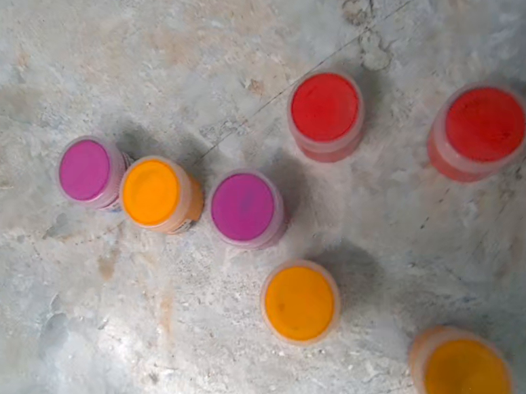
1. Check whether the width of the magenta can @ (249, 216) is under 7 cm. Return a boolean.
true
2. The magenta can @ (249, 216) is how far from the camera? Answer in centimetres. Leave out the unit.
20
